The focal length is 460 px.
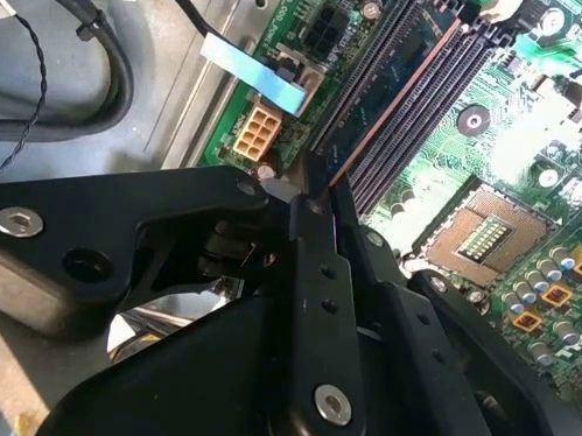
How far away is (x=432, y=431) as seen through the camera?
6.7 cm

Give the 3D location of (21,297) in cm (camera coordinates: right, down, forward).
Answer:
(-3.8, 1.1, 6.5)

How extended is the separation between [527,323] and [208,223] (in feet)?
0.558

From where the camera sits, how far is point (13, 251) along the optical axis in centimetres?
6.5

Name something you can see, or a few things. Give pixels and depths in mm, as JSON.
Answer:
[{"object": "ram", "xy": [411, 62], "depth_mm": 147}]

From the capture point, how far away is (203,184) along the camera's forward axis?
0.350 ft

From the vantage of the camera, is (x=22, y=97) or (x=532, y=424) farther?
(x=22, y=97)

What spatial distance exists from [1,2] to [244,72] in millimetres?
83

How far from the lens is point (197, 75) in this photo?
17.1cm

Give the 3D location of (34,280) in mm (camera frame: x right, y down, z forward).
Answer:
(-35, 9, 64)

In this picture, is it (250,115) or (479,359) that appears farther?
(250,115)

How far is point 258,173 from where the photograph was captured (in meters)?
0.164

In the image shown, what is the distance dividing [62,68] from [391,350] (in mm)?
159

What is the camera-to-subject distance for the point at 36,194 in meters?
0.077

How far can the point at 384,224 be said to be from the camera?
0.189 metres

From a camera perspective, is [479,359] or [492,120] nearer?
[479,359]

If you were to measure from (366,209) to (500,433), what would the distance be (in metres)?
0.101

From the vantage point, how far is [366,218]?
0.612 feet
